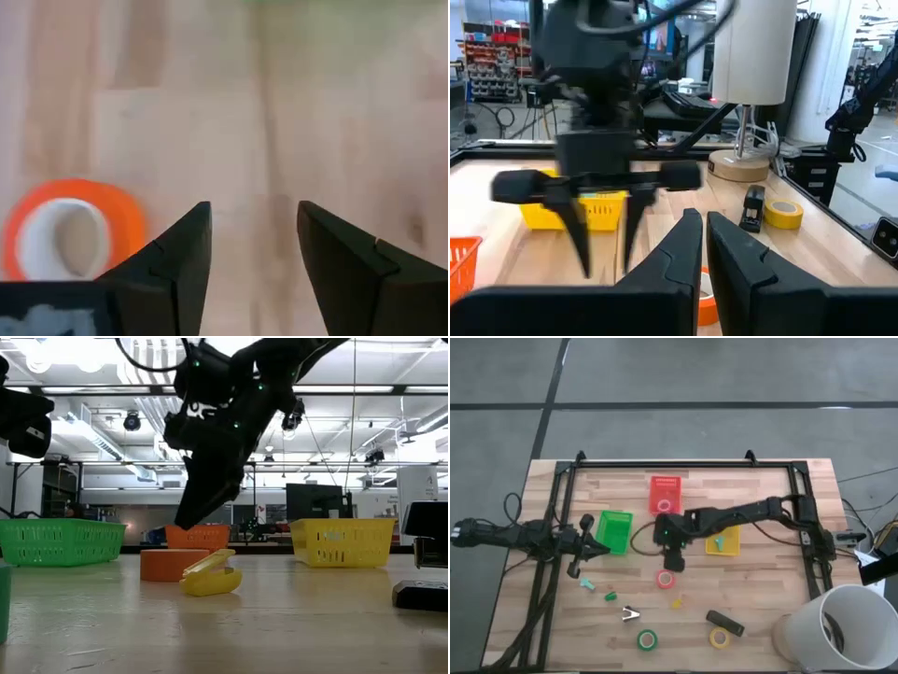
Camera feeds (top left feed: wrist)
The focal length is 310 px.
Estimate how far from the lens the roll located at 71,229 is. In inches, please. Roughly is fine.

6

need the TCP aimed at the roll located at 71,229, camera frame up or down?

down

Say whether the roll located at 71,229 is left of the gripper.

Yes.

